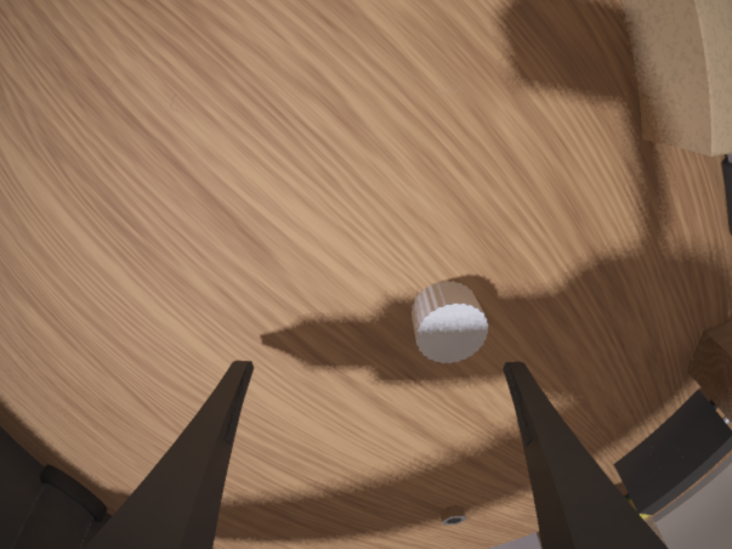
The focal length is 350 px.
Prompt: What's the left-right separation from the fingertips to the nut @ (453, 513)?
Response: right: 2.0 in

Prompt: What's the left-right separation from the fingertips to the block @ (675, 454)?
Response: right: 8.1 in

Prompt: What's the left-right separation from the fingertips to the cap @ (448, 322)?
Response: right: 0.9 in

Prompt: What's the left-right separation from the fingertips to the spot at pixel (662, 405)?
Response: right: 7.4 in

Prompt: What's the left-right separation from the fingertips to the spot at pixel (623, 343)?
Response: right: 4.7 in

